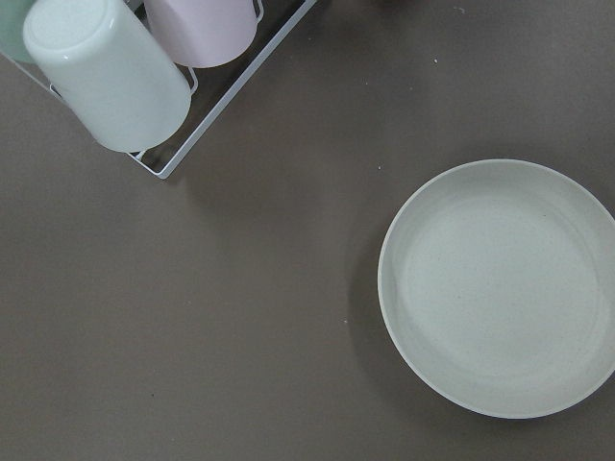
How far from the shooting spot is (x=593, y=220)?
0.357 meters

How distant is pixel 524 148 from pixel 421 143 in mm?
88

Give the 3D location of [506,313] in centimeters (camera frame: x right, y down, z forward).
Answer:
(16.0, 6.5, 36.0)

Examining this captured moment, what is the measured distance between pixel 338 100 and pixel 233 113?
94 mm

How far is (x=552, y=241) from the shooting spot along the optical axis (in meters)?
0.368

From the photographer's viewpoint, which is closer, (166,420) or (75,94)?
(75,94)

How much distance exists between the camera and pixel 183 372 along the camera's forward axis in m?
0.366

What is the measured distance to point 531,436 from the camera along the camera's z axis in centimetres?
35.1

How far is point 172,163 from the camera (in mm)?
384

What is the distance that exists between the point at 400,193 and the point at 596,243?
0.161 metres

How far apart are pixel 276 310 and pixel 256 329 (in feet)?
0.075

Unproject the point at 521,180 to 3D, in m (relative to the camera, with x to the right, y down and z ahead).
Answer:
(0.175, -0.044, 0.366)

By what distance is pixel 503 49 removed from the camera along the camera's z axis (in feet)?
1.305

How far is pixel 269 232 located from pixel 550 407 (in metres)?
0.255

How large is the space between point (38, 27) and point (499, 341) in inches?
14.72

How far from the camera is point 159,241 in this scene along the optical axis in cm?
38.2

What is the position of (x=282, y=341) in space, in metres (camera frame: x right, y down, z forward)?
(-0.021, 0.089, 0.367)

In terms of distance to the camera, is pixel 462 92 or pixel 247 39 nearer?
pixel 247 39

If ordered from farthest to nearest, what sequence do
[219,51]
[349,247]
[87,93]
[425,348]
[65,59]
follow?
[349,247], [425,348], [219,51], [87,93], [65,59]

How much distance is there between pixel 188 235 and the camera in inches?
15.05

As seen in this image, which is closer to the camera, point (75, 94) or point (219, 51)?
point (75, 94)

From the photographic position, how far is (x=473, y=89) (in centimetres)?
39.3

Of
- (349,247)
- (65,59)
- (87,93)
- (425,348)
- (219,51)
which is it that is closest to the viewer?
(65,59)
